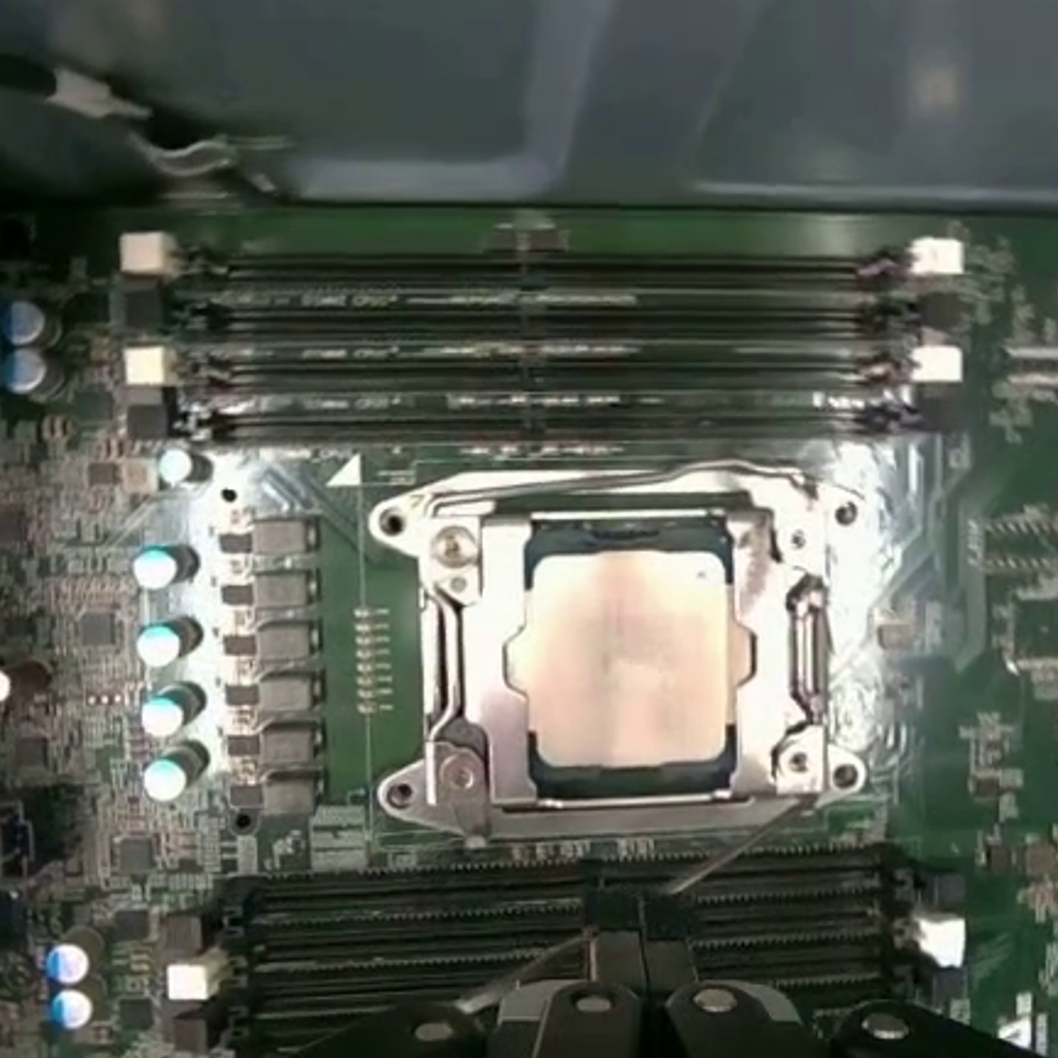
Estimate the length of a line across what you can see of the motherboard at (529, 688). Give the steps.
Real size ~ 15.4 cm
Endpoints: (529, 211), (529, 958)
Size in pixels = 958 - 211 = 747 px
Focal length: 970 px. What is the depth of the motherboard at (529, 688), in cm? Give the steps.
Depth = focal length * real size / size in pixels = 970 * 15.4 / 747 = 20.0 cm
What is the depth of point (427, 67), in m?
0.144
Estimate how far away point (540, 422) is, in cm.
19.9
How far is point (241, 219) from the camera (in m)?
0.192
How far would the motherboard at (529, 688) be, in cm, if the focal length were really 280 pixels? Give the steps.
Depth = focal length * real size / size in pixels = 280 * 15.4 / 747 = 5.8 cm
